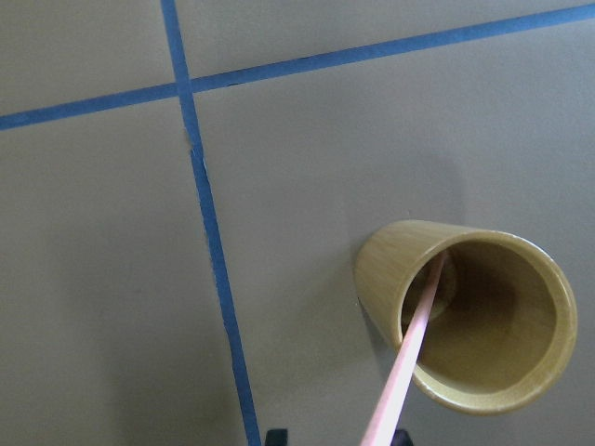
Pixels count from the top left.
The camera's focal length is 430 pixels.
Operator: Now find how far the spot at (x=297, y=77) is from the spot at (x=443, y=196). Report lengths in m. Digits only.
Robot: 0.138
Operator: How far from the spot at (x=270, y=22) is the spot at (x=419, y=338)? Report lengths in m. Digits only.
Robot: 0.238
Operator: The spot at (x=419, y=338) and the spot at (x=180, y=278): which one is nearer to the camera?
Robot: spot at (x=419, y=338)
